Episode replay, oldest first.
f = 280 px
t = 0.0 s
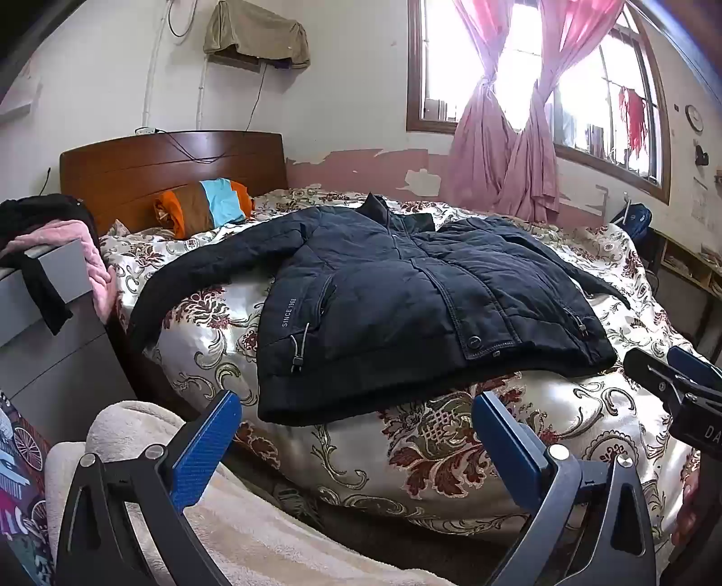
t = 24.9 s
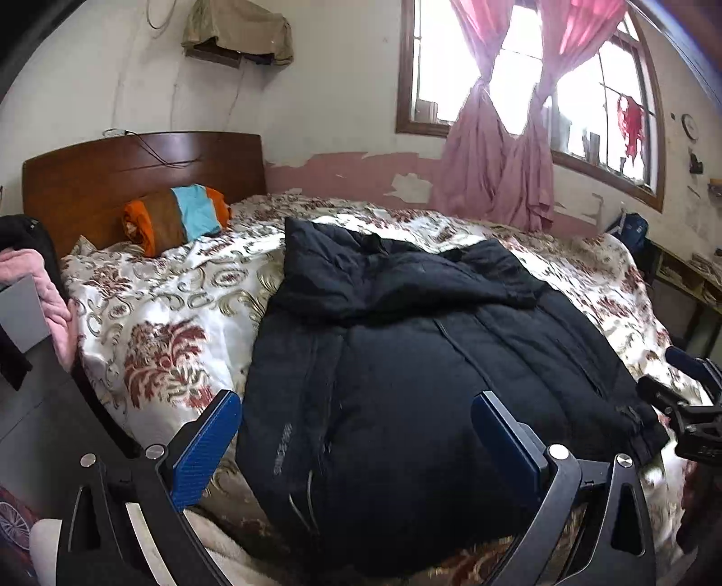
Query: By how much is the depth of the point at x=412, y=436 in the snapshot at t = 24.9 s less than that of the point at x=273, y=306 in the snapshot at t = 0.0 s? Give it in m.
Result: 0.189
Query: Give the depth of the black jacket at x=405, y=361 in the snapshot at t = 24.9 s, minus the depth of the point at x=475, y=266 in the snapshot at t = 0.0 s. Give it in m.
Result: -0.122
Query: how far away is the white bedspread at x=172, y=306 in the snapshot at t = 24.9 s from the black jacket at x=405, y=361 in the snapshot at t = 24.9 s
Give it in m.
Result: 0.375
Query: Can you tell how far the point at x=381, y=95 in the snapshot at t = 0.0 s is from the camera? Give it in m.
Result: 1.286
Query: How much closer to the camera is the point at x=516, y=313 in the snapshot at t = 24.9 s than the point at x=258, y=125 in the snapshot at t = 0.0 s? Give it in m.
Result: 1.111
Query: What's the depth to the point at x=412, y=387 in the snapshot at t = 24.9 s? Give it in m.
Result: 0.218
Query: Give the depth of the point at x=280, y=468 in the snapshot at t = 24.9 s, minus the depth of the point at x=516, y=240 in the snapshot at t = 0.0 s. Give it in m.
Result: -0.373
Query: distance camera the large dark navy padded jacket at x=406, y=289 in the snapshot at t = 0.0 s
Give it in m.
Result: 0.322
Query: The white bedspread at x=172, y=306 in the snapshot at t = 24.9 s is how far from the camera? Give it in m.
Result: 0.383
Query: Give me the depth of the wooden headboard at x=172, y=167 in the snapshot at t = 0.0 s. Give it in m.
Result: 0.946
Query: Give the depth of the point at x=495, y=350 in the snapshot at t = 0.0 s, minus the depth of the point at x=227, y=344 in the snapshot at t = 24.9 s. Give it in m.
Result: -0.105
